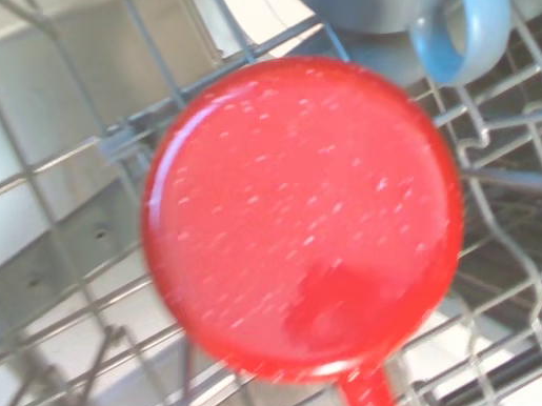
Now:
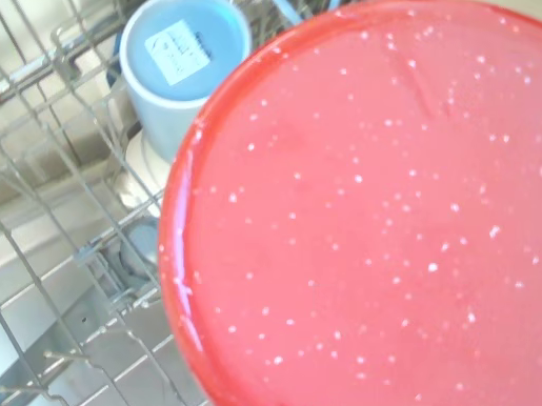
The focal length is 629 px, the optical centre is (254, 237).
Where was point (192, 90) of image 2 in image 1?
out of view
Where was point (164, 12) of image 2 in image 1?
out of view
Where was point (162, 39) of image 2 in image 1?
out of view
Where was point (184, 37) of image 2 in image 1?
out of view
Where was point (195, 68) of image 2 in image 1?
out of view
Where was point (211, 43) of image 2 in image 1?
out of view
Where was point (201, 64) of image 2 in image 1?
out of view
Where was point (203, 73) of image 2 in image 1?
out of view
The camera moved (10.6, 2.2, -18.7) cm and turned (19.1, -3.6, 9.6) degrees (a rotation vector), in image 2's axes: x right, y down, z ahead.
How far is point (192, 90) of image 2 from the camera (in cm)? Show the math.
Same point in image 1: out of view, so can't triangulate
Depth: about 34.8 cm
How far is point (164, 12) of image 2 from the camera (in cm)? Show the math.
Same point in image 1: out of view, so can't triangulate
Depth: about 35.5 cm
